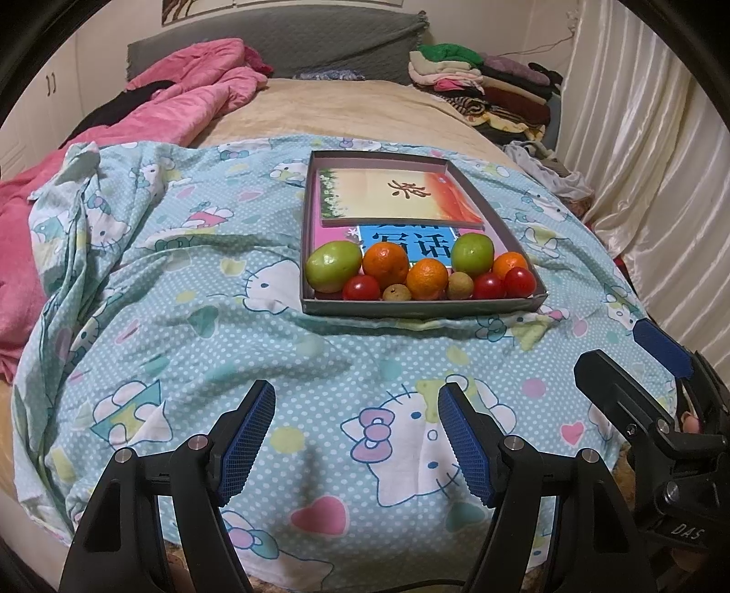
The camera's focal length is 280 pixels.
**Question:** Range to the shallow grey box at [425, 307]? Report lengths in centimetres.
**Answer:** Roughly 20.9 centimetres from the viewpoint.

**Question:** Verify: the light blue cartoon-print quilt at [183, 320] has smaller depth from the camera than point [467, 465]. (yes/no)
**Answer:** no

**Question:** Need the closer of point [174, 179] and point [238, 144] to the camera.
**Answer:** Point [174, 179] is closer.

